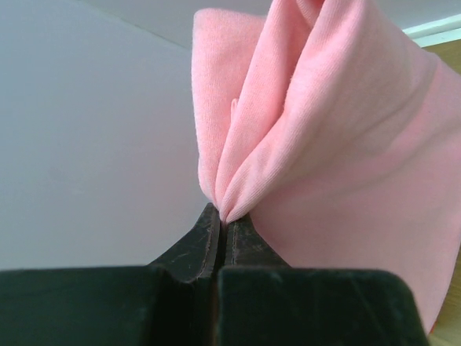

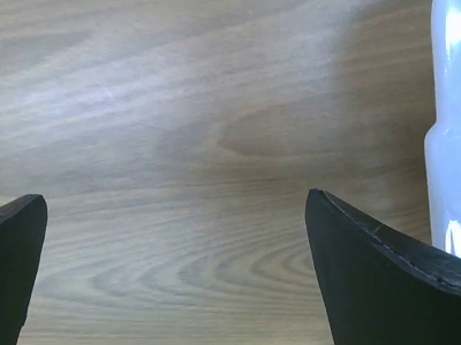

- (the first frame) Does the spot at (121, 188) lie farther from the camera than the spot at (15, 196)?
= yes
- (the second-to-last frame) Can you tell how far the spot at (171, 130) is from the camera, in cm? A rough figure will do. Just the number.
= 43
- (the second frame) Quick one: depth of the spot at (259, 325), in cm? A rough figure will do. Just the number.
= 25
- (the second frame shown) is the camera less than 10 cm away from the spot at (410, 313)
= yes
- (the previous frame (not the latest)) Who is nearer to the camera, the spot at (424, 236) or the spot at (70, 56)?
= spot at (424, 236)
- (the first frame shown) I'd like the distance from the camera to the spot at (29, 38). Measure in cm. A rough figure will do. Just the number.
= 33
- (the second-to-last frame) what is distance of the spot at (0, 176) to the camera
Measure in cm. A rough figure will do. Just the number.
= 32
